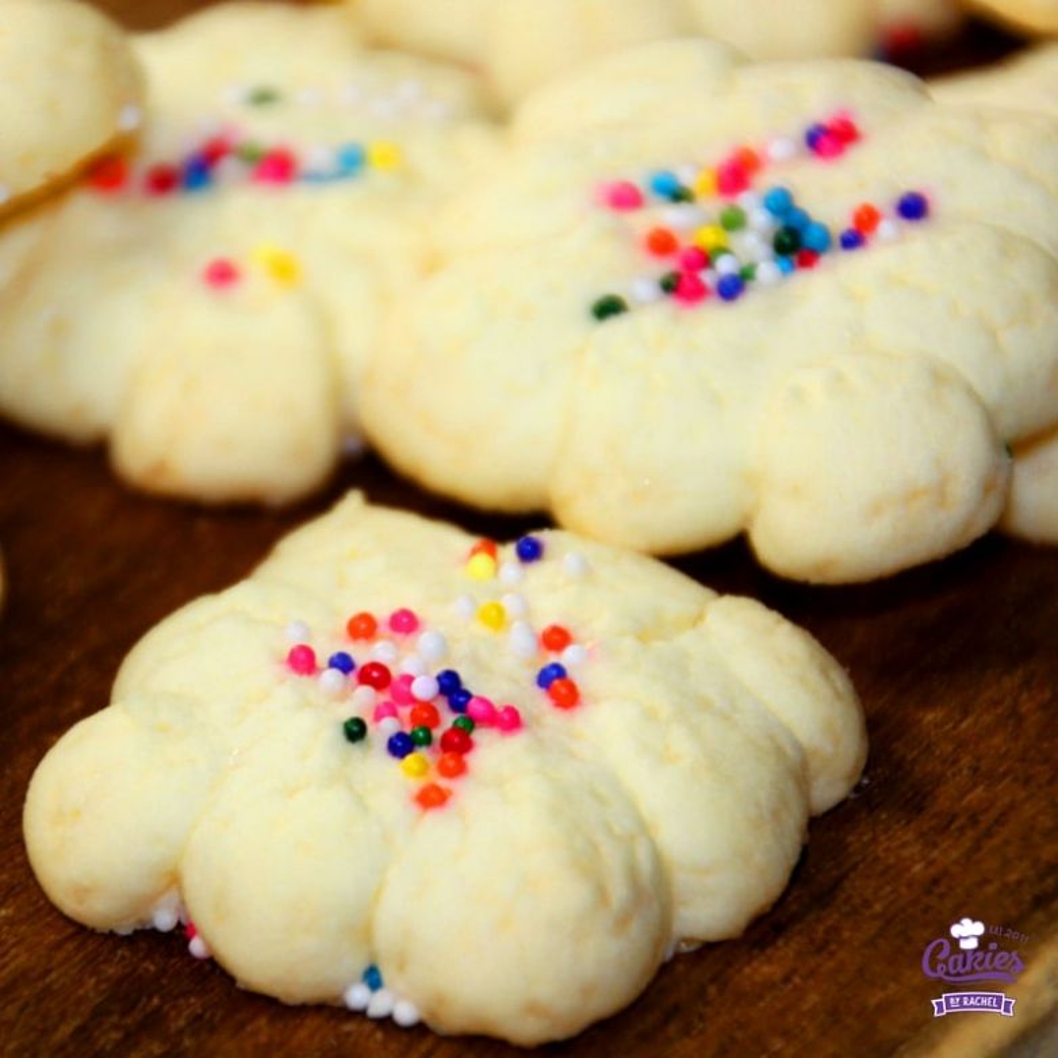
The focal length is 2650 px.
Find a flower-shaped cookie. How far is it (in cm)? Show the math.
Location: (451, 773)
Edge pixels: (31, 800), (863, 746)
Apparent size = sqrt((863 - 31)**2 + (800 - 746)**2) = 834 px
True size ~ 4.6 cm
Distance = focal length * true size / apparent size = 2650 * 4.6 / 834 = 14.6 cm
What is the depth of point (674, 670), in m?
0.150
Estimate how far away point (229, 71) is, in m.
0.195
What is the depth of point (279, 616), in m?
0.155
